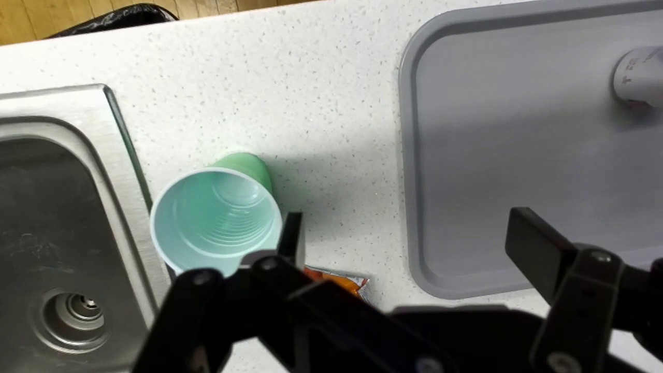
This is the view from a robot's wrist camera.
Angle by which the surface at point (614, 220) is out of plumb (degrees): 89
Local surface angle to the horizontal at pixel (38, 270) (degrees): 5
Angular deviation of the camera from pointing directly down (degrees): 19
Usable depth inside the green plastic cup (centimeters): 11.5
